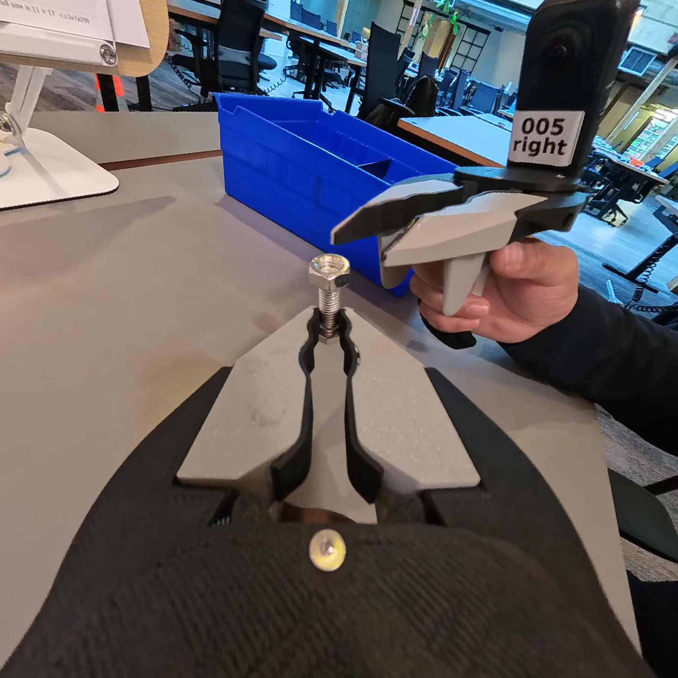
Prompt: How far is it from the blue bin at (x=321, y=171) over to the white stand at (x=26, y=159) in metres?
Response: Looks like 0.307 m.

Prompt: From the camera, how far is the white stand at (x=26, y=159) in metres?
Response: That's 0.305 m.

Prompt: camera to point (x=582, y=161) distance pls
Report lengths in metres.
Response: Roughly 0.190 m.

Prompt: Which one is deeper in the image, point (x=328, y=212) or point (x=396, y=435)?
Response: Farther: point (x=328, y=212)

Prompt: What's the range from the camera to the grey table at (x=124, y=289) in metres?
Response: The camera is 0.234 m from the grey table at (x=124, y=289).

